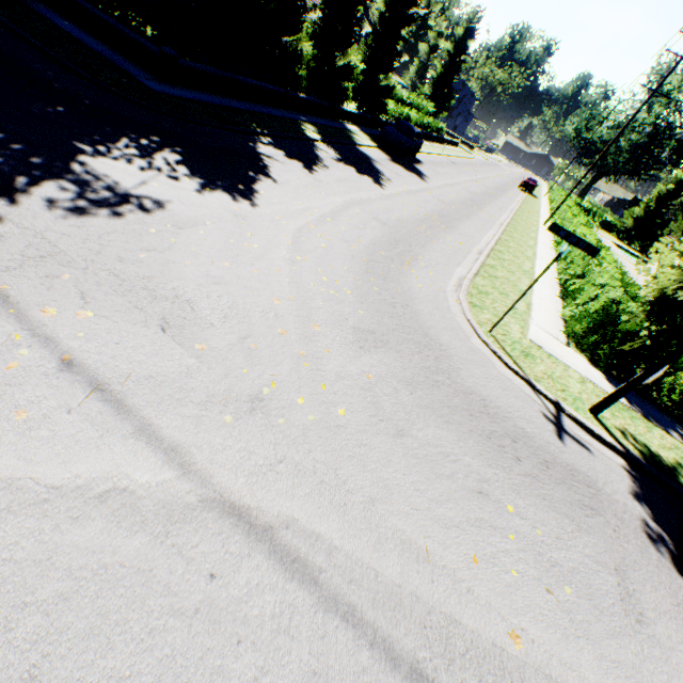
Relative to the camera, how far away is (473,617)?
3199 millimetres

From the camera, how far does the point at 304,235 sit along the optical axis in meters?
7.68

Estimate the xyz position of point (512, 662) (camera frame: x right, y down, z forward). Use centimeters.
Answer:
(154, 288, 306)

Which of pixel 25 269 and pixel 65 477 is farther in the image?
pixel 25 269

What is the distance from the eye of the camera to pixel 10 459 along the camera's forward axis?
104 inches

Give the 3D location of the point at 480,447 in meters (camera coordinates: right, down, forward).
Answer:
(2.02, 1.54, 4.95)

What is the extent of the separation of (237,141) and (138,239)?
7136 mm

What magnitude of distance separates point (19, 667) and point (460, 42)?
75829mm

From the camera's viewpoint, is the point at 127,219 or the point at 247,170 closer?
the point at 127,219

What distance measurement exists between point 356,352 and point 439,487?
2.22 m

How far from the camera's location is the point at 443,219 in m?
14.4

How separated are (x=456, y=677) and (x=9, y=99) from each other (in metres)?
11.2

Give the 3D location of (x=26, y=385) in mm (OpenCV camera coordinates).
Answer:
(-2830, 397, 3064)

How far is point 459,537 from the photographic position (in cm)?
375

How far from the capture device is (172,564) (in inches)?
102

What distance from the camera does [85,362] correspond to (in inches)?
136

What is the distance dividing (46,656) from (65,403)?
184 cm

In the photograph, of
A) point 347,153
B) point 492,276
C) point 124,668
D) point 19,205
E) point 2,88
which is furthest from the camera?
point 347,153

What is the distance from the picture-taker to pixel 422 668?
2746mm

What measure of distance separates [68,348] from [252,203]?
5.41 metres

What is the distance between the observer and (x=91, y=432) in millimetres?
3002

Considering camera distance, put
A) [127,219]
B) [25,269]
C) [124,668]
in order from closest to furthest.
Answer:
[124,668]
[25,269]
[127,219]

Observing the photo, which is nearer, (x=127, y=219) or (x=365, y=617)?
(x=365, y=617)
